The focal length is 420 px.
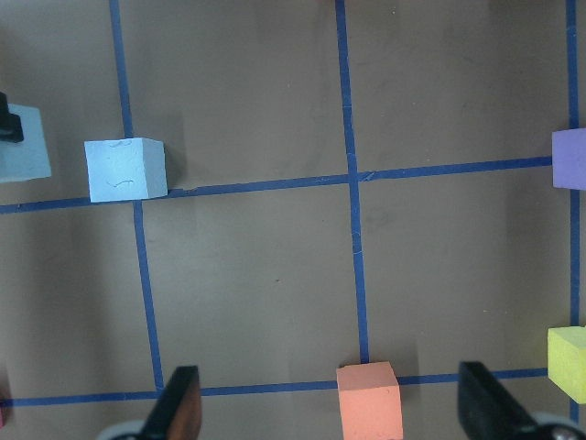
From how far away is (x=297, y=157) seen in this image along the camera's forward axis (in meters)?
0.469

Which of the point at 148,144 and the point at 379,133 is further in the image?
the point at 379,133

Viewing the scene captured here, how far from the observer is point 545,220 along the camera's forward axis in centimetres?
46.6

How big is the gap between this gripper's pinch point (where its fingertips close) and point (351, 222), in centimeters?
32.4

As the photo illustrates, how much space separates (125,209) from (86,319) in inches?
5.60

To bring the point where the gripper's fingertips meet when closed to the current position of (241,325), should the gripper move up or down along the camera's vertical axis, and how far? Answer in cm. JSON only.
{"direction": "down", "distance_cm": 6.7}

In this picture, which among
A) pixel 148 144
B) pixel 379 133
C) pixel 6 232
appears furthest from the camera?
pixel 6 232

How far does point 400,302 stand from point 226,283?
20.1cm

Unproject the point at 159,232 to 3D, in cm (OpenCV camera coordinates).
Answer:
(-15.9, 1.7, 48.6)

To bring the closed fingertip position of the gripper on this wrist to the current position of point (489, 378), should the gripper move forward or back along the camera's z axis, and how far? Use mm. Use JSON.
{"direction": "back", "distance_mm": 29}

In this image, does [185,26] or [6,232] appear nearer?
[185,26]

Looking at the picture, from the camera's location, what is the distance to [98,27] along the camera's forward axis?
18.21 inches

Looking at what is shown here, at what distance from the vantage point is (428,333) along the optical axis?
0.487m

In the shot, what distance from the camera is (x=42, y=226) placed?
1.614 ft

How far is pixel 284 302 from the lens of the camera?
490 mm

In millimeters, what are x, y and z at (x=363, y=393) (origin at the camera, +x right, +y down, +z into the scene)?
(66, 182, 436)

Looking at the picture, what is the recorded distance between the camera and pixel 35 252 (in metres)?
0.496

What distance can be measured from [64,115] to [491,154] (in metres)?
0.476

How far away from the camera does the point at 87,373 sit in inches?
20.09

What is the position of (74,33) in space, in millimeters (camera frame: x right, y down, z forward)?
(-247, -202, 464)

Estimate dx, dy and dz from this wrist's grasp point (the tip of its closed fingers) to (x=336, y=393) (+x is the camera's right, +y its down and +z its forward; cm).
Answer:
(3.4, 14.8, 34.0)

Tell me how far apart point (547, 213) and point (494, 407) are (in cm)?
41.5

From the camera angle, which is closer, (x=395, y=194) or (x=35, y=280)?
(x=395, y=194)

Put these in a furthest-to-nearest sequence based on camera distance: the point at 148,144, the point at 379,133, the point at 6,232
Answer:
the point at 6,232 > the point at 379,133 > the point at 148,144

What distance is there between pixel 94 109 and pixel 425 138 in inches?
14.50

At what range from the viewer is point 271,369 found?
500 millimetres

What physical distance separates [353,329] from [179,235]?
0.748 feet
